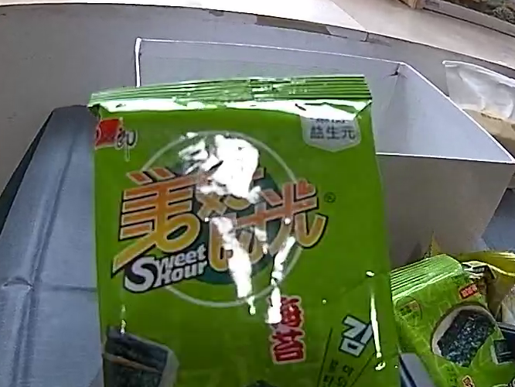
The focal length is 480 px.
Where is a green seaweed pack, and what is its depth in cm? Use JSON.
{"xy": [245, 320], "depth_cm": 10.3}
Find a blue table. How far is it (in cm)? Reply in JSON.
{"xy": [25, 320], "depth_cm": 29.1}
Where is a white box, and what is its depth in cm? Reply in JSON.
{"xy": [436, 127], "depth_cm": 44.0}
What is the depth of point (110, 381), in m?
0.094
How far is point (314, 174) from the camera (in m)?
0.113
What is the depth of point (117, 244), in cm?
10.3
